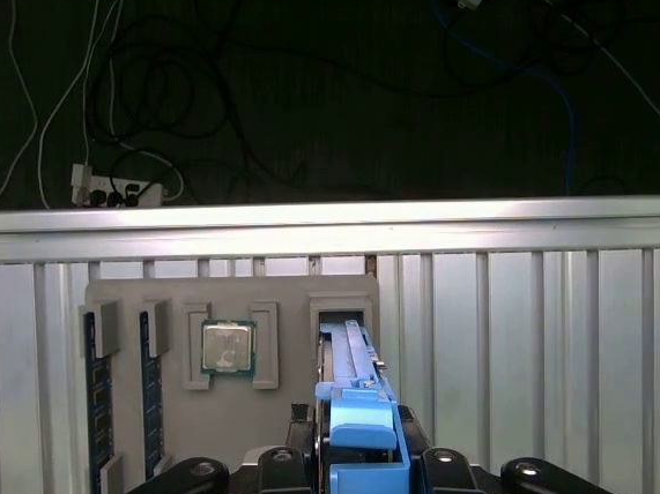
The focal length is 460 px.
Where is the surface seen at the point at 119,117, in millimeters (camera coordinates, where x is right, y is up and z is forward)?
(-534, 330, 1152)

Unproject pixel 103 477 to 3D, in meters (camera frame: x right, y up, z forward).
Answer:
(-0.150, -0.153, 0.299)

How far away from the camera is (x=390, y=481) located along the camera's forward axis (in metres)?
0.11

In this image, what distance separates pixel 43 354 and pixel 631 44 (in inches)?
55.07

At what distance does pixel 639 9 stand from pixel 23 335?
1448mm

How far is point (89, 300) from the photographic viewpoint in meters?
0.32

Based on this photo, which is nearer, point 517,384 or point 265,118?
point 517,384

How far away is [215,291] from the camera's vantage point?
0.32 meters

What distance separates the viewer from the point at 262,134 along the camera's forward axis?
114.7cm

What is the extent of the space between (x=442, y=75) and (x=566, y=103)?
325 mm

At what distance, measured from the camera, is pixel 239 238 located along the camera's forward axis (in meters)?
0.33

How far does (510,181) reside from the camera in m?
1.16

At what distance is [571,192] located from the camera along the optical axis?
1160 millimetres

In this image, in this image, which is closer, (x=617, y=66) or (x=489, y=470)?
(x=489, y=470)

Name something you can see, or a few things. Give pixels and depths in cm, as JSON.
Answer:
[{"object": "grey parts tray", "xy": [293, 294], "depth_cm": 31.9}, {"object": "square processor chip", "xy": [228, 347], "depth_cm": 30.8}, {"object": "disk", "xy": [350, 352], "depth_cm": 20.1}]

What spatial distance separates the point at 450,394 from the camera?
1.079ft

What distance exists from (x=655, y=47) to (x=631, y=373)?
1178mm

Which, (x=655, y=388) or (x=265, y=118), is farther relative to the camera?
(x=265, y=118)
